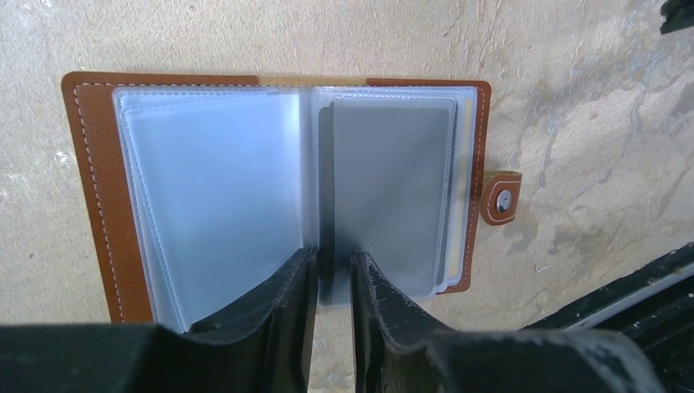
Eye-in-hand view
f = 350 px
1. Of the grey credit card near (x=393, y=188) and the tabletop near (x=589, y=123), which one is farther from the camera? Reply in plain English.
That's the tabletop.
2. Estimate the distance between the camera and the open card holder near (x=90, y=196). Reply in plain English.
Depth: 12.7 centimetres.
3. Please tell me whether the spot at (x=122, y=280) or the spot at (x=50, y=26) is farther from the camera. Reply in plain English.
The spot at (x=122, y=280) is further away.
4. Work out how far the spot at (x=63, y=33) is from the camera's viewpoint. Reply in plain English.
About 11.5 centimetres.
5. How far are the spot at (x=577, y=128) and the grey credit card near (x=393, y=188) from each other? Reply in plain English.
About 10.8 centimetres, straight-line.
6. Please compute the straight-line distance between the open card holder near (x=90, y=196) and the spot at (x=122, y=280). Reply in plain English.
I get 3.4 centimetres.
